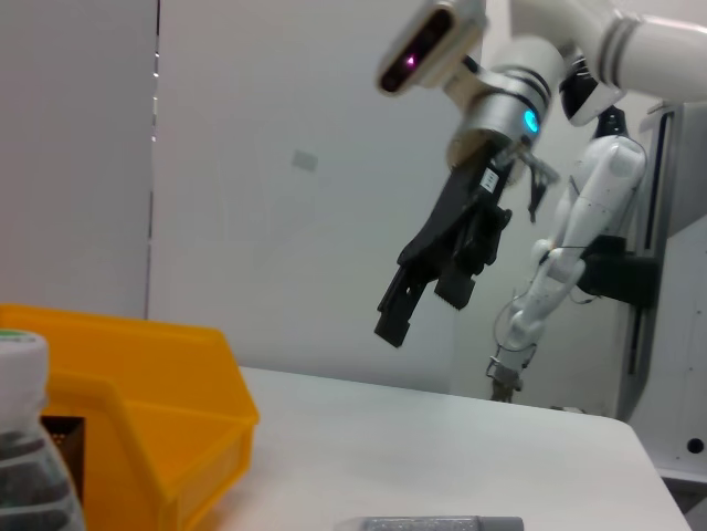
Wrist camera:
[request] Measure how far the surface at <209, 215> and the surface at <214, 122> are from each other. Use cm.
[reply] Approx. 11.8 centimeters.
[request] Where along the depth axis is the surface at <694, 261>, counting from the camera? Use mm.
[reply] Approx. 1845 millimeters.
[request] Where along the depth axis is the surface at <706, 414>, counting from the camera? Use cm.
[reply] Approx. 187.1 centimeters.
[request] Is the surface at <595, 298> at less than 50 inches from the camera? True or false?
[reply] False.
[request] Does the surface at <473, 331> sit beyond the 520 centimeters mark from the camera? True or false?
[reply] False.
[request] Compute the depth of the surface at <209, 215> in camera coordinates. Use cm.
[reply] Approx. 86.8 centimeters.
